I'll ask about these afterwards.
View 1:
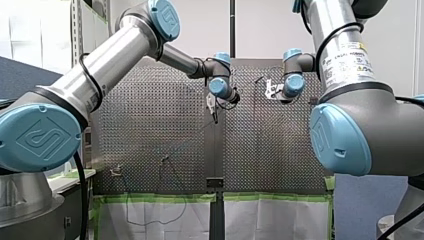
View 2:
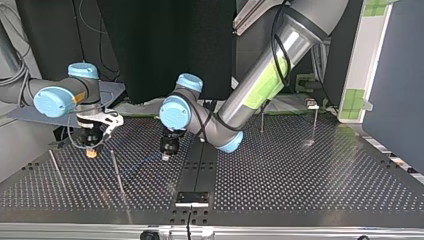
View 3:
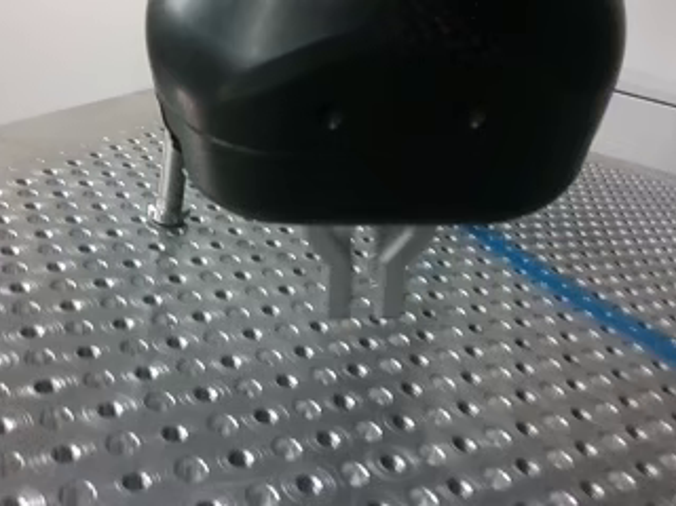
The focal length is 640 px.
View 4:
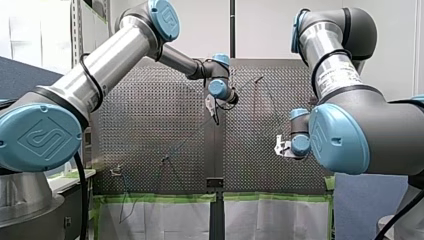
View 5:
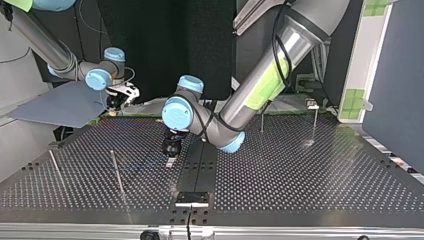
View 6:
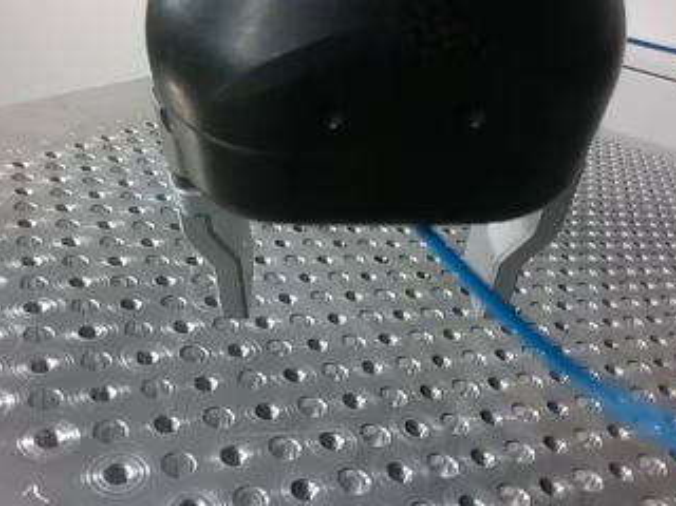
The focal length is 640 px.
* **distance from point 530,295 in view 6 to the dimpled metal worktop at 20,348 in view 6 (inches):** 8.1
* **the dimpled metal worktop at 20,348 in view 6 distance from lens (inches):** 7.0
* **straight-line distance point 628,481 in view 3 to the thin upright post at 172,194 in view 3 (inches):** 8.4
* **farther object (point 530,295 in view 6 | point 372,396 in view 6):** point 530,295 in view 6
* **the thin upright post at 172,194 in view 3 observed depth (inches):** 11.4
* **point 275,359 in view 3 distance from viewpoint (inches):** 8.7
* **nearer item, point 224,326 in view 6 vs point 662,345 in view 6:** point 224,326 in view 6
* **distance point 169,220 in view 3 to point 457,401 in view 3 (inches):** 6.1
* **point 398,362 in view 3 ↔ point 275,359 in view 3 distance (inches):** 1.8
